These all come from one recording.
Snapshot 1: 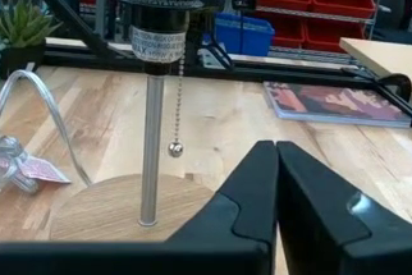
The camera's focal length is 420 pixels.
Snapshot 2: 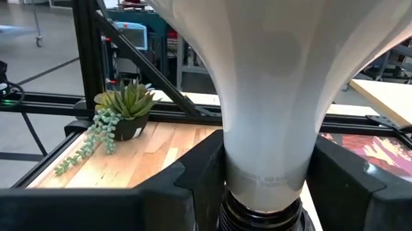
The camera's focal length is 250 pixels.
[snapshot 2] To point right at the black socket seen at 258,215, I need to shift zero centimetres left and two centimetres down.
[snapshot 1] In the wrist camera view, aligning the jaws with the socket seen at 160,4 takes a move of six centimetres left and one centimetre up.
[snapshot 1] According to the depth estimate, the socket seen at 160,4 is twenty-five centimetres from the camera.
